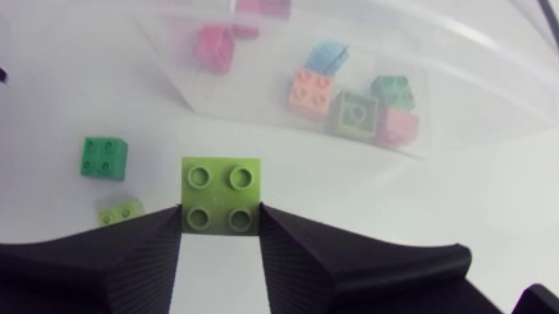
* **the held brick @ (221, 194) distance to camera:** 105 mm
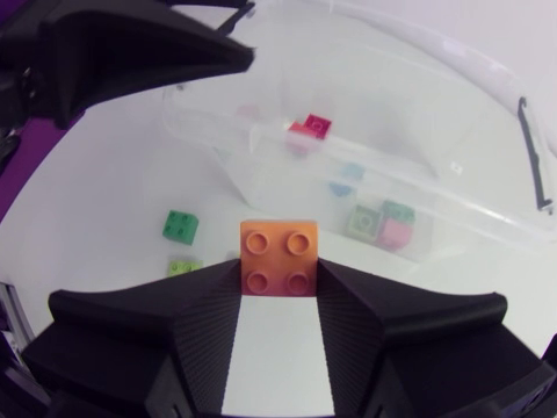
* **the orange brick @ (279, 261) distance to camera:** 103 mm
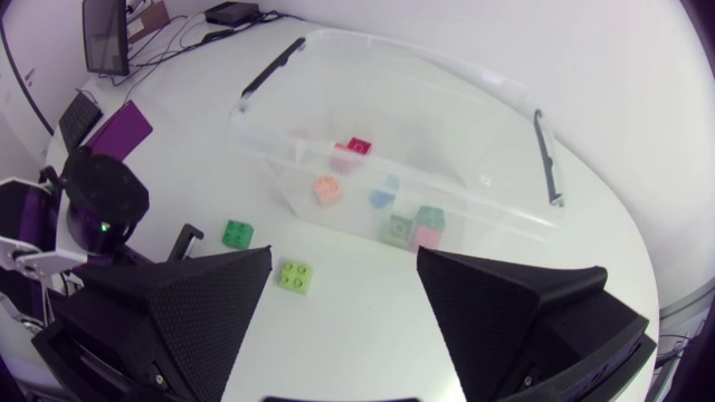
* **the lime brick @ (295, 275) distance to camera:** 269 mm
